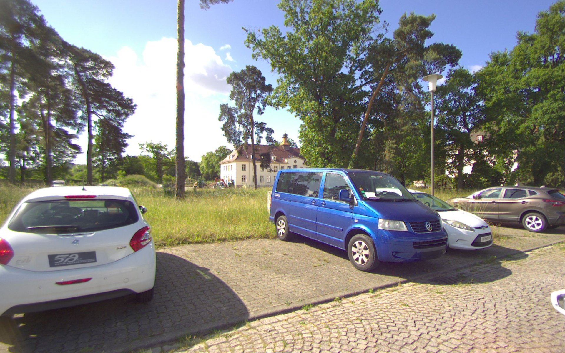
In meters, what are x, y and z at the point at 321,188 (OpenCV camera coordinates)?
(0.82, 0.21, 6.56)

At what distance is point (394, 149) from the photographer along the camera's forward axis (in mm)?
33154

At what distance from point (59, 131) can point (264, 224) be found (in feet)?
157

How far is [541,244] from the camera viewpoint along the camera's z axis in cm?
790

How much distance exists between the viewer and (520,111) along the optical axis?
44.7 m

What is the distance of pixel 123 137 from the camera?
43.0 m

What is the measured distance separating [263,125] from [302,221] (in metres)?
45.0

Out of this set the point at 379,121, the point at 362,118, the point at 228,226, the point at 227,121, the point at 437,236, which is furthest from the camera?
the point at 227,121

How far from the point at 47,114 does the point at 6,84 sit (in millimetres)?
4863

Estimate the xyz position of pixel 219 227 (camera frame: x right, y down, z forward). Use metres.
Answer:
(-1.86, 1.33, 8.23)

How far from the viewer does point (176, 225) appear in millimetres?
7902

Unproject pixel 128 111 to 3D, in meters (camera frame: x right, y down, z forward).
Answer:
(-22.05, -9.10, 40.98)

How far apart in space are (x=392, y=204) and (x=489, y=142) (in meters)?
41.4

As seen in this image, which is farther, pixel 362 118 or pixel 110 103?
pixel 110 103

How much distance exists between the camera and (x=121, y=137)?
140 feet

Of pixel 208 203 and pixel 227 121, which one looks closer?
pixel 208 203

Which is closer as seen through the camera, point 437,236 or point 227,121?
point 437,236

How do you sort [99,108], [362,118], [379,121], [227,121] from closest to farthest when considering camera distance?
[362,118], [379,121], [99,108], [227,121]

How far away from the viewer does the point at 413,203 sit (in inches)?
225

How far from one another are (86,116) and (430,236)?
144 feet

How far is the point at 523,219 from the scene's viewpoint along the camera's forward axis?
10.6m

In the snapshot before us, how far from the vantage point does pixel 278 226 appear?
8.12 meters

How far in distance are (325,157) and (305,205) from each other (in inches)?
1289
